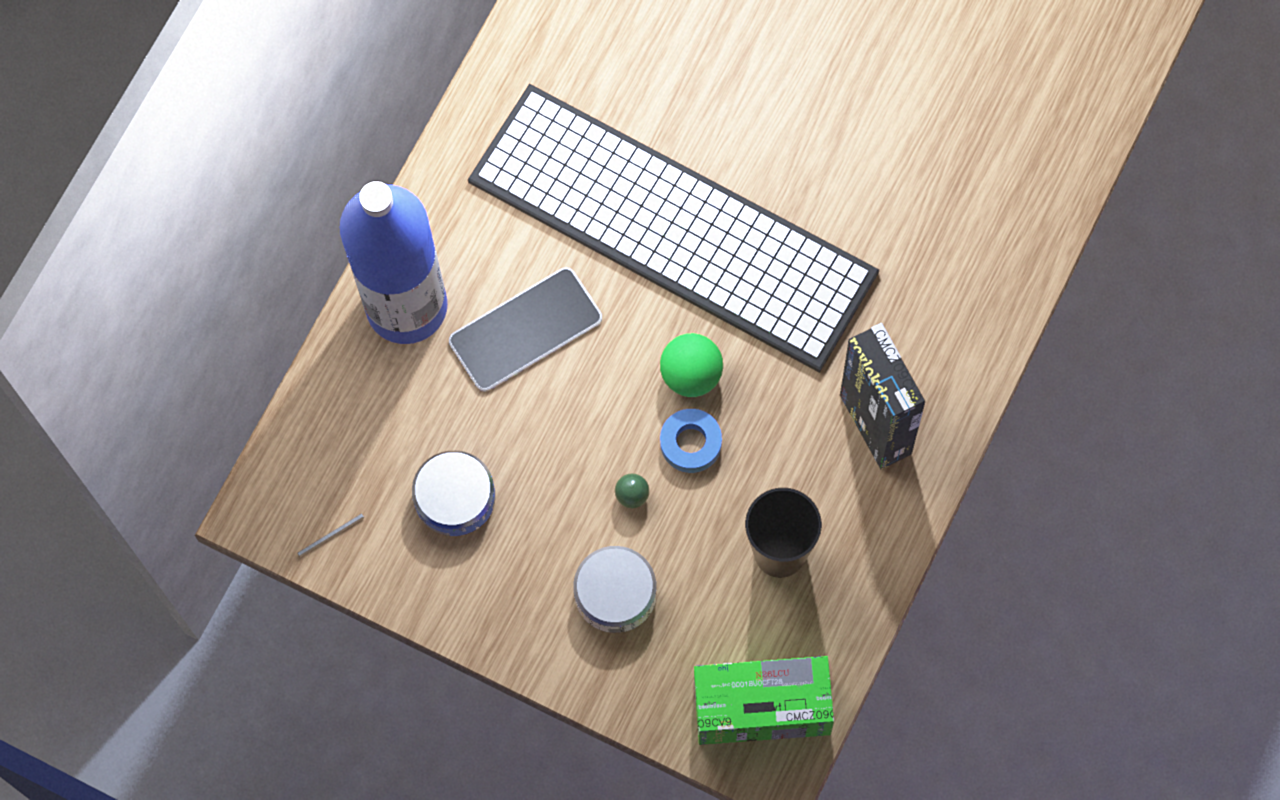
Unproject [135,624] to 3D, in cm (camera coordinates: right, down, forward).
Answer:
(-64.3, 28.6, 363.7)

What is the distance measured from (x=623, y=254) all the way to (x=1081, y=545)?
90.7 centimetres

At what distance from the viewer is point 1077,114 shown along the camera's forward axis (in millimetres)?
3095

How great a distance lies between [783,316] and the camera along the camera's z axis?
9.882ft

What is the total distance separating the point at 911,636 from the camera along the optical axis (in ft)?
11.86

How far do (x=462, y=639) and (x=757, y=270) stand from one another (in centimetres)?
50.1

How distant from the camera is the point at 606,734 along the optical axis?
2.90 m

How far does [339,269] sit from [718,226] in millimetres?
626

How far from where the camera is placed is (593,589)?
9.537 feet

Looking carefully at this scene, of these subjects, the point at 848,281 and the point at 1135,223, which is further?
the point at 1135,223

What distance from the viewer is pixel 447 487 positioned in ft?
9.65

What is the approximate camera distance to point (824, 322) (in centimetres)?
301.1

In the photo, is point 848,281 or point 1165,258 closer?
point 848,281

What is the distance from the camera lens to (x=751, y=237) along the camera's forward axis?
3.04 meters

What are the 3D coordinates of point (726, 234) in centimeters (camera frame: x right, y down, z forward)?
(9.2, -17.7, 304.5)

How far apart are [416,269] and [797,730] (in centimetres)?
59.7

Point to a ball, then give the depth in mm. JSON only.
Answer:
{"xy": [691, 365], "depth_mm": 2947}

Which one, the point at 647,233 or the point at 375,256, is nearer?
the point at 375,256

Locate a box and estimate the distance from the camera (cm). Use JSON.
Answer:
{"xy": [763, 700], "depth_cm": 283.3}
